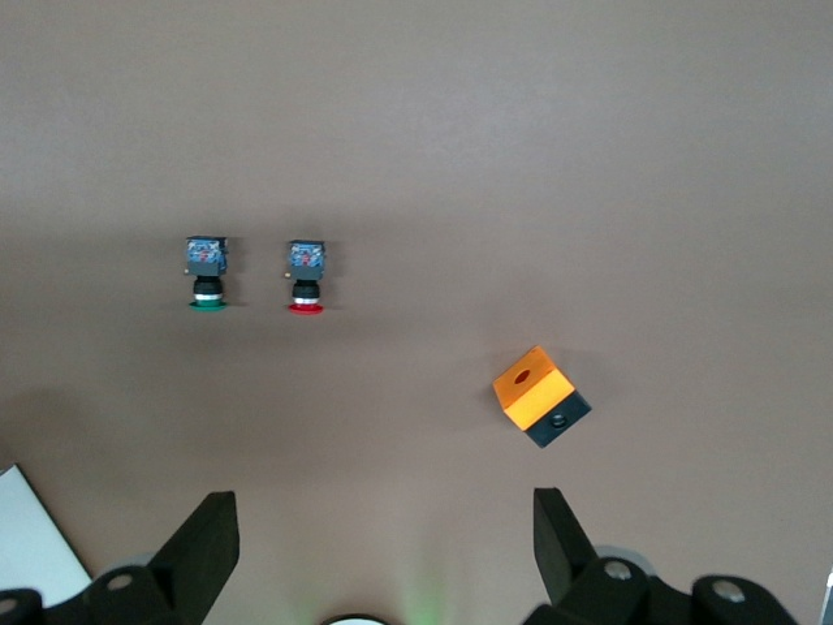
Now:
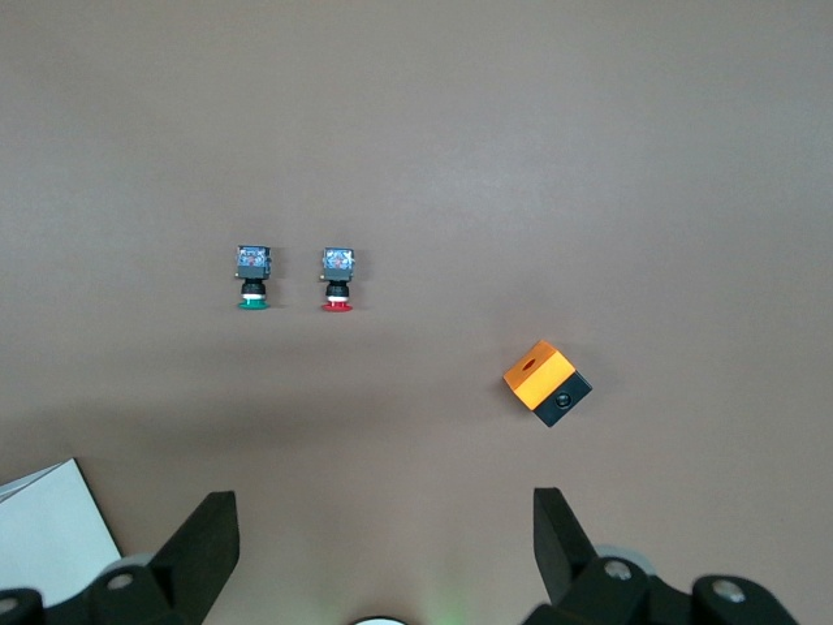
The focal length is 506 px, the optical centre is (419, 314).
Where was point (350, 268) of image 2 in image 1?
[321, 265]
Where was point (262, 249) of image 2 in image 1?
[215, 241]
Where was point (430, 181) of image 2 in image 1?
[414, 162]
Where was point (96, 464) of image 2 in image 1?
[43, 471]
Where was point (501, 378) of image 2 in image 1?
[491, 385]
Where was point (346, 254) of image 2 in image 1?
[315, 249]
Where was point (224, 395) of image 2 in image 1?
[181, 400]
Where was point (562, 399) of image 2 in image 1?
[558, 419]
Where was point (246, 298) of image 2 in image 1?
[199, 299]
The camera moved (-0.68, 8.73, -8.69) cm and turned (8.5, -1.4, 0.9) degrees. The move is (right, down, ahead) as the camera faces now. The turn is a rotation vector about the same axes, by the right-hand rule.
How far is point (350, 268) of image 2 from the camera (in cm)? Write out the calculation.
Match in image 1: (321, 265)
Lens distortion: small
Without the rotation = (321, 265) rotated by (-8.5, 1.4, -0.9) degrees = (334, 342)
Parallax in y = 342 - 268 = 74 px
Pixels from centre = 342 - 314 = 28 px
Depth = (focal length * move down - pixels from centre * move ahead) / parallax = (506 * 8.73 - 28 * (-8.69)) / 74 = (4417.38 - (-243.32)) / 74 = 4660.7 / 74 = 63.0 cm
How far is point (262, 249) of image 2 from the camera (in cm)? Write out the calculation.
Match in image 1: (215, 241)
Lens distortion: small
Without the rotation = (215, 241) rotated by (-8.5, 1.4, -0.9) degrees = (231, 320)
Parallax in y = 320 - 249 = 71 px
Pixels from centre = 320 - 314 = 6 px
Depth = (focal length * move down - pixels from centre * move ahead) / parallax = (506 * 8.73 - 6 * (-8.69)) / 71 = (4417.38 - (-52.14)) / 71 = 4469.52 / 71 = 63.0 cm
